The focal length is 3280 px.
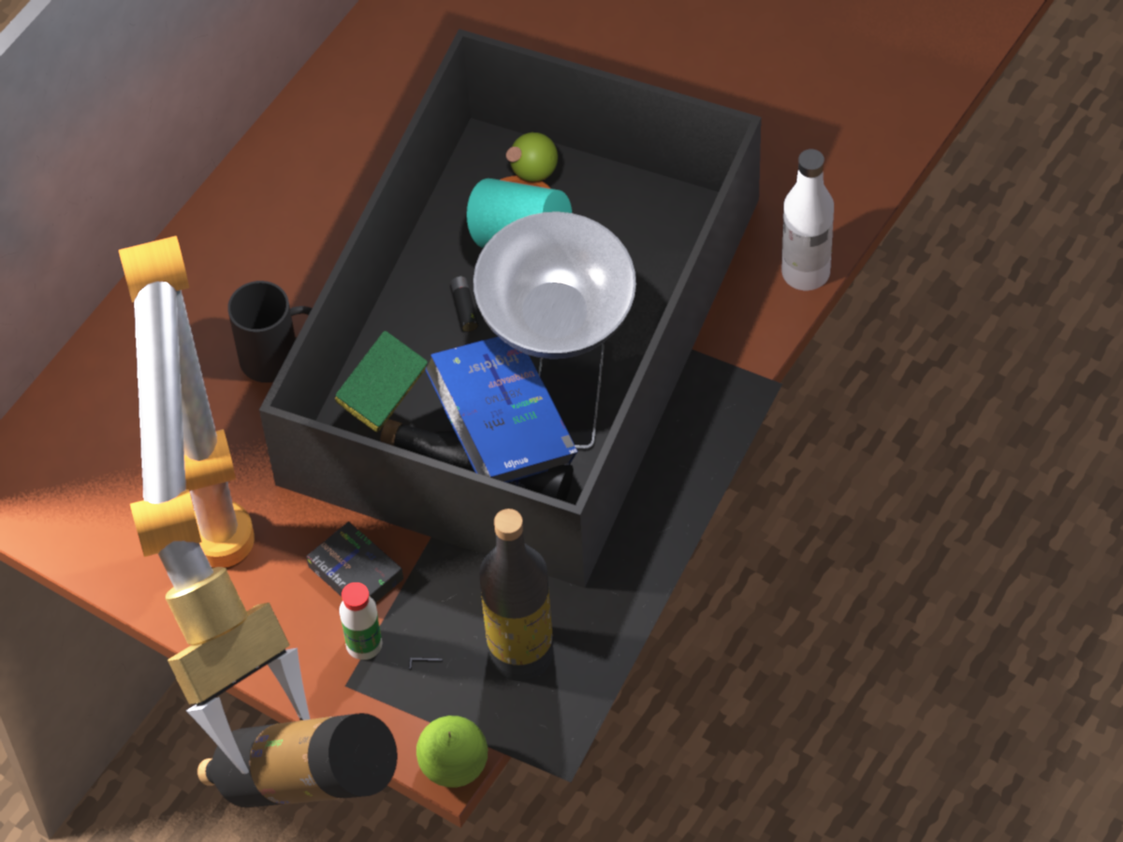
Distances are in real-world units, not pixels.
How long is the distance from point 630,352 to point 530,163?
0.880 feet

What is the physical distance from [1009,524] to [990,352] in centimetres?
31.1

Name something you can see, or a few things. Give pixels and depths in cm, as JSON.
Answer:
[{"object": "box", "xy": [354, 563], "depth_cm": 385.1}]

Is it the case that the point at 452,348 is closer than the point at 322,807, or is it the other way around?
the point at 452,348

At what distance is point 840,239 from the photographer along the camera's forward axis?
4.106 meters

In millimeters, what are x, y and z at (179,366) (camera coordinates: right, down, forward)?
(-415, -59, 3561)

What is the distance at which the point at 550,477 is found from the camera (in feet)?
12.671

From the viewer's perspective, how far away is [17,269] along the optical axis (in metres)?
3.872

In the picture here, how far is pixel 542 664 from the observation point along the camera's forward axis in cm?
377.8

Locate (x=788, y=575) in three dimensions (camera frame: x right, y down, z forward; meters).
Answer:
(0.340, 0.232, 4.911)

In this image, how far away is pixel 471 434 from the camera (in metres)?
3.824

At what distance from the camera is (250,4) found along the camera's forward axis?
4.075 m

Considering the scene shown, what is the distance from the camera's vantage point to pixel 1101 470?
16.370 feet

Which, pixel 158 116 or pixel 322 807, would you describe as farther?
pixel 322 807

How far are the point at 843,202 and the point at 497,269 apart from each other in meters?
0.490

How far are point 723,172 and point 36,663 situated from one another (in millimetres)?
1152

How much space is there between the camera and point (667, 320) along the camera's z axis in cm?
384.5

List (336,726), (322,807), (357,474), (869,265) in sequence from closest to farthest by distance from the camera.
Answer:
1. (336,726)
2. (357,474)
3. (322,807)
4. (869,265)
